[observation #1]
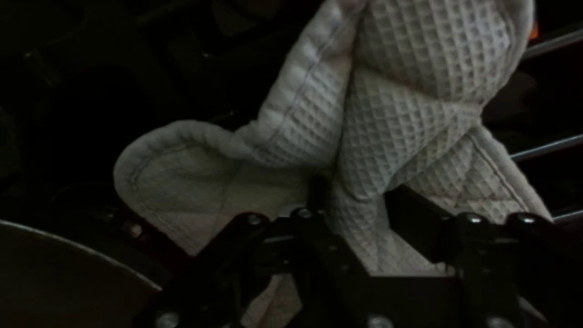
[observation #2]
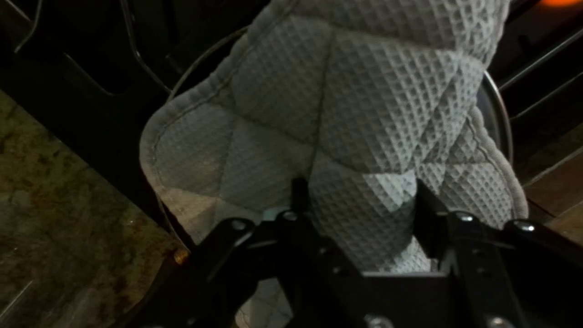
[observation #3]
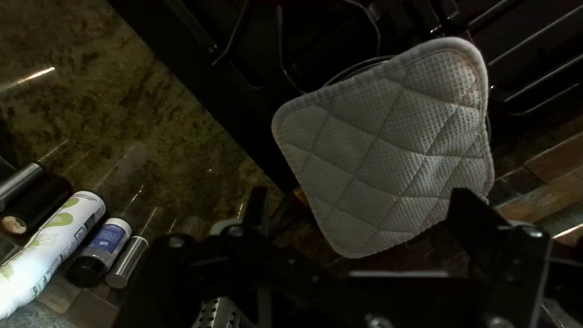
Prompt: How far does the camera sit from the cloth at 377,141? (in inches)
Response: 12.2 inches

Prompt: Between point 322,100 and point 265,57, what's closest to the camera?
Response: point 322,100

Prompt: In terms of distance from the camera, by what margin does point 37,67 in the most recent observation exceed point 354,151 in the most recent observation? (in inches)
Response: 3.7 inches

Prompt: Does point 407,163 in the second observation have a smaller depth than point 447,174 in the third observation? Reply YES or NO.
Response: YES

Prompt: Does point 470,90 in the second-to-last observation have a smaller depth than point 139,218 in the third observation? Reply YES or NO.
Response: YES

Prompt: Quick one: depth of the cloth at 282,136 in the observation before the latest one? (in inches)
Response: 6.2 inches

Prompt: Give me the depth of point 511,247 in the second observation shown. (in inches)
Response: 4.5 inches

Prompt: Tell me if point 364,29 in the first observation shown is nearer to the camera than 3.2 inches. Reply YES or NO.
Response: NO

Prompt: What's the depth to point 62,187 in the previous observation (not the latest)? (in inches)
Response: 12.5 inches

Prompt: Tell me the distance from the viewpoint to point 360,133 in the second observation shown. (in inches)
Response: 5.4 inches

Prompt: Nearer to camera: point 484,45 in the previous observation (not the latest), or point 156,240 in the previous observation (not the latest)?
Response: point 484,45 in the previous observation (not the latest)

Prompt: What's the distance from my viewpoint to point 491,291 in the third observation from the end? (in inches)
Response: 3.1 inches

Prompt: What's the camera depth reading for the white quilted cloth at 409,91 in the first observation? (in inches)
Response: 5.0 inches

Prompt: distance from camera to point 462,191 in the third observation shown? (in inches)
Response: 5.9 inches

